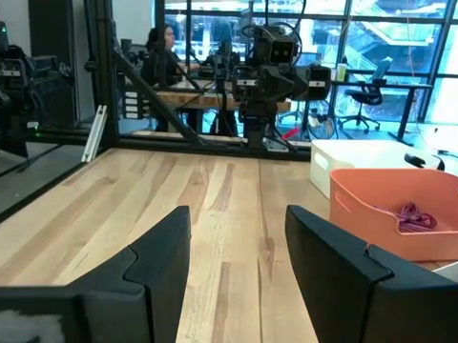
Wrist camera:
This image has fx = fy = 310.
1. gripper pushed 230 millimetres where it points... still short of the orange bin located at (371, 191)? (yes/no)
yes
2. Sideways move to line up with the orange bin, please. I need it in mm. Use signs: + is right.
233
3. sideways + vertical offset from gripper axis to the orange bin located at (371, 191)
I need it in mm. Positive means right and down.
(233, 148)
